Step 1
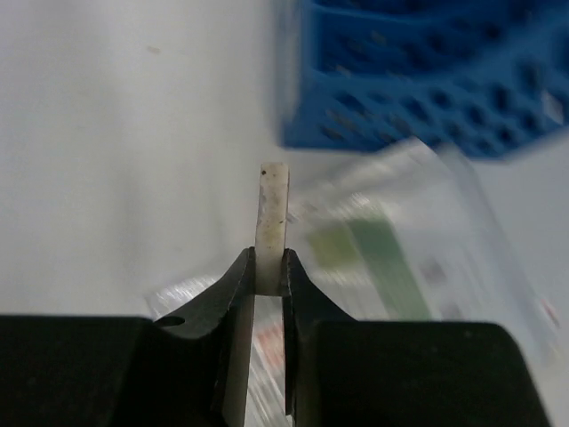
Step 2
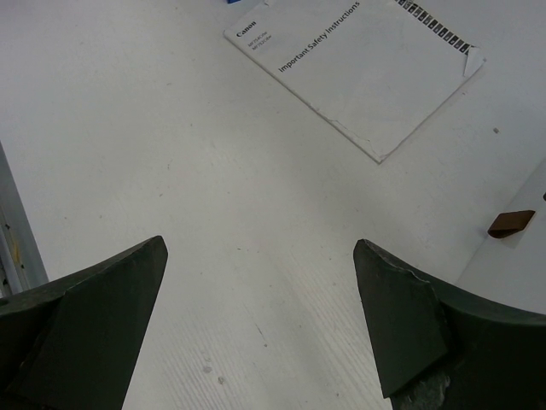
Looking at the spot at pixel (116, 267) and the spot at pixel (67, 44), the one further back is the spot at pixel (67, 44).
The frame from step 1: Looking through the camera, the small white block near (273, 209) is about 148 mm away.
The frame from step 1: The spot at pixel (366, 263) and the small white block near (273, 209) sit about 228 mm from each other.
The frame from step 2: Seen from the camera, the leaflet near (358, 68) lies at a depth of 390 mm.
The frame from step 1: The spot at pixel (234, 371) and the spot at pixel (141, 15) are 394 mm apart.
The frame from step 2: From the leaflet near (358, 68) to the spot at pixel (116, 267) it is 370 mm.
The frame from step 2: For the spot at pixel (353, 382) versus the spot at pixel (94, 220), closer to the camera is the spot at pixel (353, 382).
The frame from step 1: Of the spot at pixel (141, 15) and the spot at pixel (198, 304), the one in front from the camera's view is the spot at pixel (198, 304).
